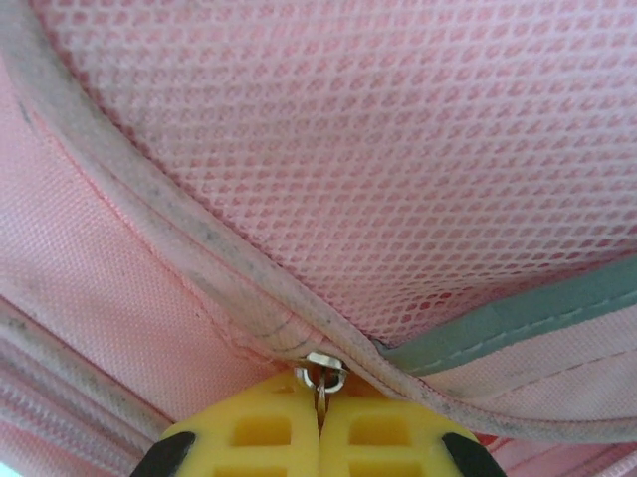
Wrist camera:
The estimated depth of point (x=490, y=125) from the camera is 6.3 cm.
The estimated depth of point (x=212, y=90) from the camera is 6.2 cm.
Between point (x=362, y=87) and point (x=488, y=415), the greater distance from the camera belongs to point (x=488, y=415).
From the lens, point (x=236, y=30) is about 6.0 cm away.
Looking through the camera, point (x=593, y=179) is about 6.4 cm away.
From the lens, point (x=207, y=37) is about 6.0 cm away.
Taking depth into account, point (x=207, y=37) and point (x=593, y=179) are 6.7 cm apart.
